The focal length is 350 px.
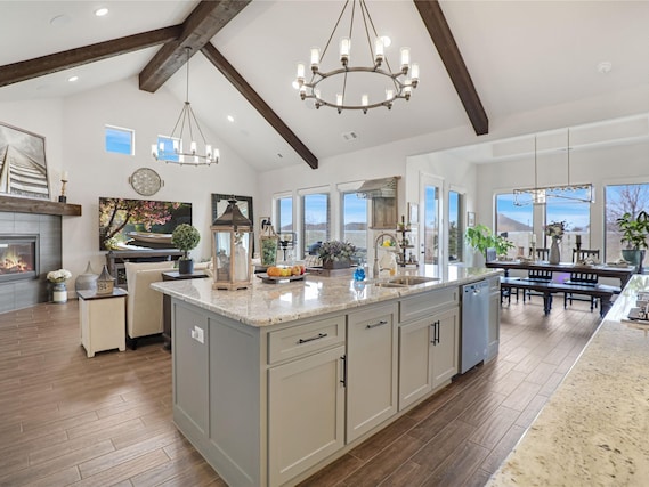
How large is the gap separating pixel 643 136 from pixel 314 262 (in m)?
6.68

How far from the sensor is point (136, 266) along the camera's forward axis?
4068 mm

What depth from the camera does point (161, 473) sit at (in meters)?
1.94

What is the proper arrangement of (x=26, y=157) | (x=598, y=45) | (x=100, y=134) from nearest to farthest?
(x=598, y=45), (x=26, y=157), (x=100, y=134)

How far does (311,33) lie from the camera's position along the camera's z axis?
4.93 m

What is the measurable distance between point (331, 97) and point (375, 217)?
8.07 feet

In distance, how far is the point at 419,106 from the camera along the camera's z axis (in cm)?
555

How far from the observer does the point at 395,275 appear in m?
3.15

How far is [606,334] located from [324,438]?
4.71 ft

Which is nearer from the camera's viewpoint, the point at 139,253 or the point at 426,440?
the point at 426,440

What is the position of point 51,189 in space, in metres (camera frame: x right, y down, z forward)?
(-5.17, -1.02, 6.49)

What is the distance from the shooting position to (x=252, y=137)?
323 inches

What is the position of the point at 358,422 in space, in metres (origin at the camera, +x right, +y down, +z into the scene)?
(0.21, 1.09, 2.11)

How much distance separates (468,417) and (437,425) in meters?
0.29

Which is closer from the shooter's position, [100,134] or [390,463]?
[390,463]

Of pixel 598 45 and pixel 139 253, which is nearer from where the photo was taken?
pixel 598 45

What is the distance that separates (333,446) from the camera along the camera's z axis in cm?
196

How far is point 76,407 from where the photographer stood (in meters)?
2.64

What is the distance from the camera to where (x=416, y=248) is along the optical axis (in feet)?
22.0

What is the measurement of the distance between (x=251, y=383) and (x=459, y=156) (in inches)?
306

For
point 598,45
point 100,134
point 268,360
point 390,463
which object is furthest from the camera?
point 100,134

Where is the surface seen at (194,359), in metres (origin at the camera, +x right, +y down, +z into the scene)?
(-0.81, 0.72, 2.14)

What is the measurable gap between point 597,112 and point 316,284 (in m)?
4.50
